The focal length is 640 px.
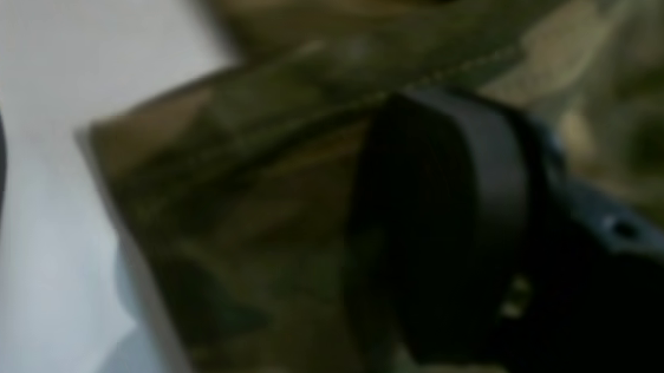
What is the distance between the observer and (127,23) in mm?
124

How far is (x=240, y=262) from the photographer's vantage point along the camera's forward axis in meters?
0.114

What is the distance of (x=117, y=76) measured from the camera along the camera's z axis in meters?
0.122

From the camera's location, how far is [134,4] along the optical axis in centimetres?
12.5

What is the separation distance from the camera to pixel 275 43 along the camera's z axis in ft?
0.423
